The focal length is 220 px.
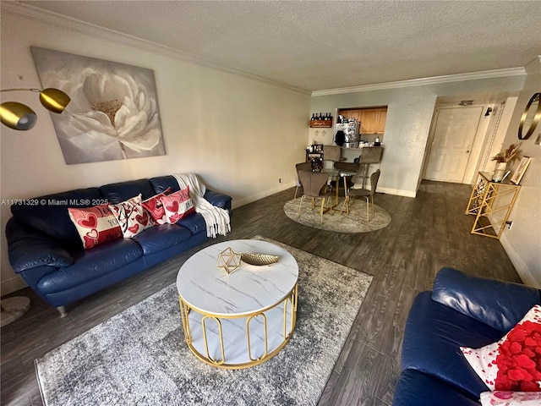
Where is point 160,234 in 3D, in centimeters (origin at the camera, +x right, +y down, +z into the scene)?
(-119, 34, 233)

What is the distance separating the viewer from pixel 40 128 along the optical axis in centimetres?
210

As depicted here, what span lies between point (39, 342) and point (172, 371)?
1.13m

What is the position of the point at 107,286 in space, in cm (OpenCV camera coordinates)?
(-154, 79, 204)

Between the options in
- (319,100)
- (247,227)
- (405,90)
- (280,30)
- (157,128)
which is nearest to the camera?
(280,30)

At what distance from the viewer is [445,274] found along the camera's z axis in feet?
4.75

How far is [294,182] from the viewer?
19.8 ft

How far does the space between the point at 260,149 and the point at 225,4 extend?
2.93 meters

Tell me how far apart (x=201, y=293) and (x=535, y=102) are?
4.79 metres

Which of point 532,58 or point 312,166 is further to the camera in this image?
point 312,166

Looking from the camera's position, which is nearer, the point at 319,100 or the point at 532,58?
the point at 532,58

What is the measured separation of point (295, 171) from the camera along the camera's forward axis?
600 centimetres

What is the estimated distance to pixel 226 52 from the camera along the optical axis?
9.39ft

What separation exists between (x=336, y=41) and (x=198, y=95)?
205 centimetres

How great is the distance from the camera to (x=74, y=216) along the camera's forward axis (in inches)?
81.5

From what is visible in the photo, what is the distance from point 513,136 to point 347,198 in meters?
2.90

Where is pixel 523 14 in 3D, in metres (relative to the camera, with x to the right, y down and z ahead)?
(2.21, -1.64, 1.89)

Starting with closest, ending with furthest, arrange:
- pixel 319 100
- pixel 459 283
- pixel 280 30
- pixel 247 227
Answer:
pixel 459 283 → pixel 280 30 → pixel 247 227 → pixel 319 100

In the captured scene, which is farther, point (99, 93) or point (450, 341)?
point (99, 93)

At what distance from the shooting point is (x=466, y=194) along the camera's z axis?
5.21 metres

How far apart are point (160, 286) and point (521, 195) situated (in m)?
4.60

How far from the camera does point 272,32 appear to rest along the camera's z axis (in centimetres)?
227

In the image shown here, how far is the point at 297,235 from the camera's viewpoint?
10.5 feet
